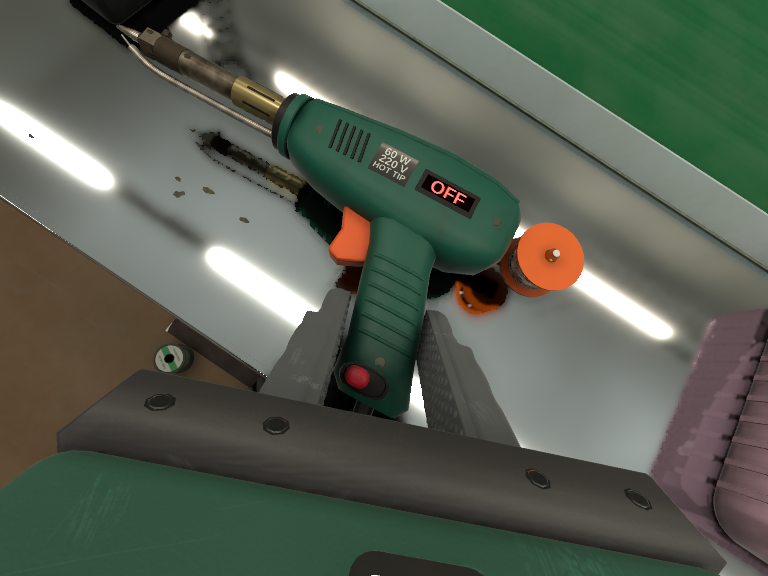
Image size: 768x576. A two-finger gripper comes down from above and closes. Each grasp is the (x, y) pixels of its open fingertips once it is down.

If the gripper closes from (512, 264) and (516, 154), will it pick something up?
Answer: No

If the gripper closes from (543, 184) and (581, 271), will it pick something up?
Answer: No

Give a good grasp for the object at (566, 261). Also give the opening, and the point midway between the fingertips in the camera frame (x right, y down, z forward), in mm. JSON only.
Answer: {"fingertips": [[501, 225], [551, 313]], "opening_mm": 58, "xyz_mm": [83, -11, 206]}

